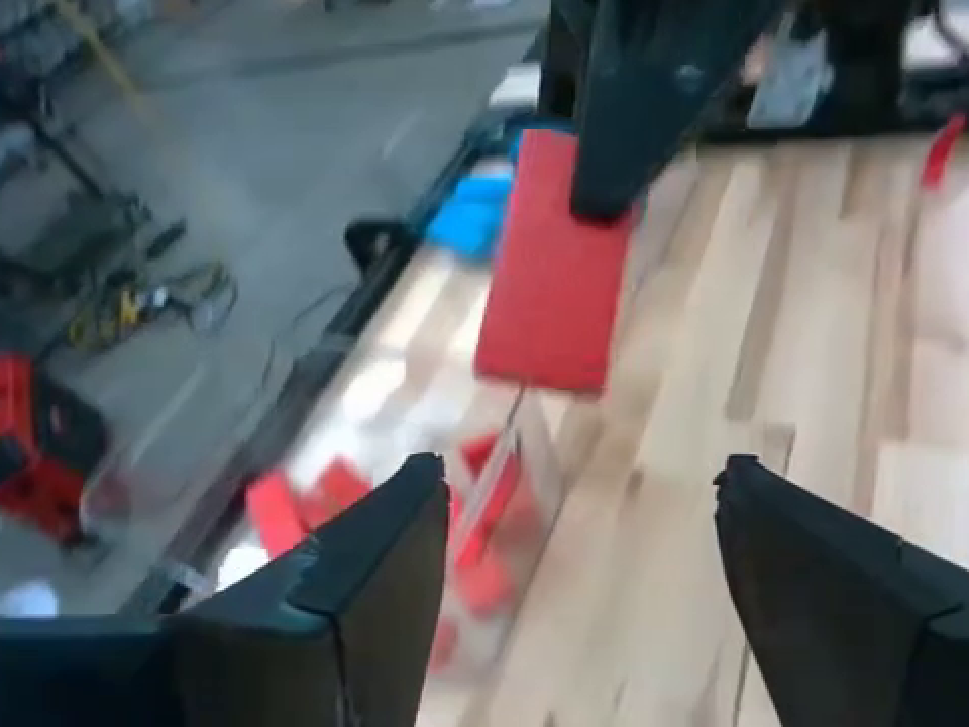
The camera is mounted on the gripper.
Robot, how far are your fingertips from the red block near (x=562, y=261)?
(a) 20 cm (b) 5 cm (c) 13 cm (d) 8 cm
Answer:
(b)
